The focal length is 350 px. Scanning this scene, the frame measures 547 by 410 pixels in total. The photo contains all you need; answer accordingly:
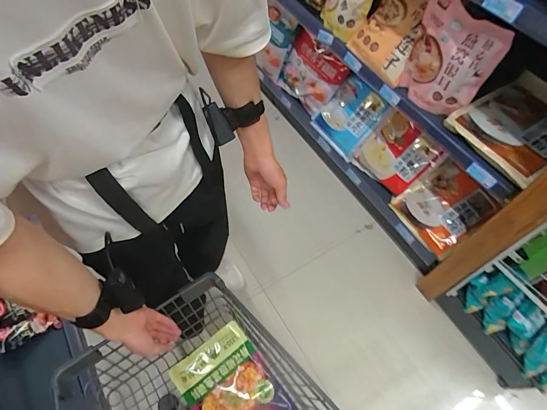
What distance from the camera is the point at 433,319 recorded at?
1394 millimetres

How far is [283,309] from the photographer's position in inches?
54.06

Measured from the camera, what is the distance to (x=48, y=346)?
1163 mm

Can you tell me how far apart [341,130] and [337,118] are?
6.2 centimetres

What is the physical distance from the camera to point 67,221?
1.729ft

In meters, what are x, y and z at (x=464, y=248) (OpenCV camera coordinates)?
(0.612, 0.141, 1.115)

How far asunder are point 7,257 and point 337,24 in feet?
4.273

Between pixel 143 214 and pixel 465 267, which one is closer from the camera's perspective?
pixel 143 214

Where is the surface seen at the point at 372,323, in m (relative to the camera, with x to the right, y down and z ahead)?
(0.419, 0.503, 1.474)

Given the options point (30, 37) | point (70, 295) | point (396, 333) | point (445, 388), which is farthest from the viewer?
point (396, 333)

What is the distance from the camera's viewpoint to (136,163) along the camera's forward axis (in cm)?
51.3

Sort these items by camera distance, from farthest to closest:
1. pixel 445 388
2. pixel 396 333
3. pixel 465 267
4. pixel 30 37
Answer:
pixel 396 333
pixel 445 388
pixel 465 267
pixel 30 37

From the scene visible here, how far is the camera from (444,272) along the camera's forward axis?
1265 millimetres

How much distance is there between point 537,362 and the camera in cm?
107.3

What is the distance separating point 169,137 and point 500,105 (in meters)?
1.043

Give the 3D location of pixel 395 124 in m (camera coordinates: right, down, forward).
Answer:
(0.506, -0.334, 1.446)

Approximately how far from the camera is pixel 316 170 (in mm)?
1796

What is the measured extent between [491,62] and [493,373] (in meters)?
1.109

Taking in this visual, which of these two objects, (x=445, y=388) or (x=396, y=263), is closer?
(x=445, y=388)

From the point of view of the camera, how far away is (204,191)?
72.0 centimetres

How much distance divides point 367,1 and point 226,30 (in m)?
0.995

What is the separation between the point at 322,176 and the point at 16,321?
137.6cm

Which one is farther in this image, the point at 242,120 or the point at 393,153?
the point at 393,153
